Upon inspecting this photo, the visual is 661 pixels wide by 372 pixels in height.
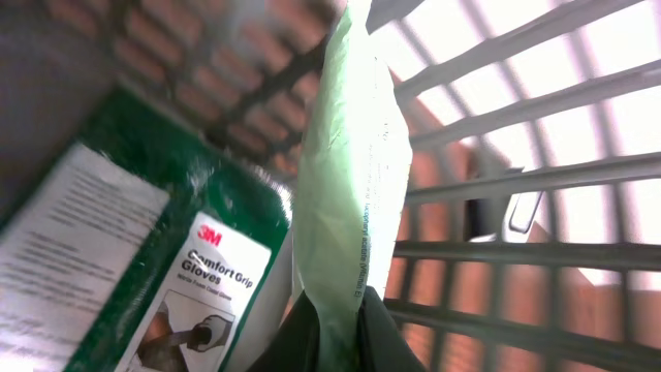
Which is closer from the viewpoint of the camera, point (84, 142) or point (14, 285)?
point (14, 285)

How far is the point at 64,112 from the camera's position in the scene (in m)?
0.165

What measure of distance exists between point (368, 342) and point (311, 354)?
0.011 metres

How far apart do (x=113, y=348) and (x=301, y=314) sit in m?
0.147

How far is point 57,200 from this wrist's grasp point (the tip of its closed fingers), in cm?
14.7

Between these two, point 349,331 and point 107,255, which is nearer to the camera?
point 349,331

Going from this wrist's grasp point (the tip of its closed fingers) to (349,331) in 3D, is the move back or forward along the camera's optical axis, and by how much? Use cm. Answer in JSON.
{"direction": "back", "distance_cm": 2.1}

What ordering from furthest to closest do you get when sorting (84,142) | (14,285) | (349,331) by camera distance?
(84,142), (14,285), (349,331)

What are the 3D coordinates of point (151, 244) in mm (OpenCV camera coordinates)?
(-100, 32, 184)

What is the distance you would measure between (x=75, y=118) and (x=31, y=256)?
0.069 m

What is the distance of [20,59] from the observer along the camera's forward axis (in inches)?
6.07

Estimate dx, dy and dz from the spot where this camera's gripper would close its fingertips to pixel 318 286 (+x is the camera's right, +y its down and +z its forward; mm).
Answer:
(-2, -11, -18)

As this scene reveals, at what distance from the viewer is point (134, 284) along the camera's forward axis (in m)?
0.176

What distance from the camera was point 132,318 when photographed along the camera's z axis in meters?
0.173

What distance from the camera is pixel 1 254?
0.142 metres

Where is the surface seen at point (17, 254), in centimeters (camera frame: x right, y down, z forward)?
(-13.9, 3.0, 14.6)

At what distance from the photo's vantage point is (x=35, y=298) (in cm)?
14.8

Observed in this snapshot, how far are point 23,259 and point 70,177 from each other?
0.041 metres

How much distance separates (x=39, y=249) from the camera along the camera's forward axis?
0.152 meters

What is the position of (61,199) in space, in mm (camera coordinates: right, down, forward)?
(-130, 6, 159)

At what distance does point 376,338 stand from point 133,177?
0.170m

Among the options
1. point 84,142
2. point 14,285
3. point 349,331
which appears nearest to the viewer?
point 349,331

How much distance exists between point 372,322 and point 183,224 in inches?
6.24

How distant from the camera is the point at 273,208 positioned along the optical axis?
0.778ft

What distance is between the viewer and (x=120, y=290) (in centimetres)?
17.1

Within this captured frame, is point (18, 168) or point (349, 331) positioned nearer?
point (349, 331)
